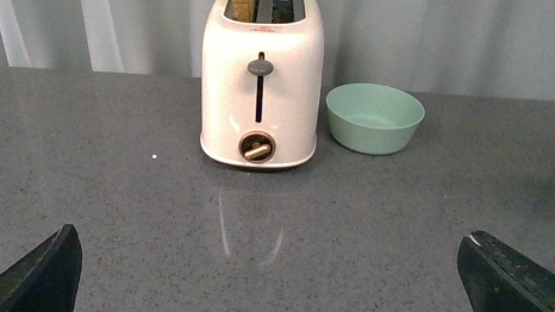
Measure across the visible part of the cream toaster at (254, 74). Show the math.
Actual span ≈ 12.2 cm
Edges: (201, 74), (320, 76)
Apparent span = √((320 - 201)² + (76 - 74)²) = 119 px
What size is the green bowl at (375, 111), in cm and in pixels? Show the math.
Actual span ≈ 11.0 cm
Edges: (329, 119), (422, 119)
Apparent span = 422 - 329 = 93 px
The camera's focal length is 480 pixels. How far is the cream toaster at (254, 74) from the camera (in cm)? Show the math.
Distance = focal length × actual span / apparent span = 480 × 12.2 / 119 = 49.2 cm
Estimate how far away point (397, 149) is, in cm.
57.4
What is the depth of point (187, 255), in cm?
43.2
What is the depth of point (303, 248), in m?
0.440
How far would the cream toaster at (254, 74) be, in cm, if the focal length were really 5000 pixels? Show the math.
Distance = focal length × actual span / apparent span = 5000 × 12.2 / 119 = 512.6 cm
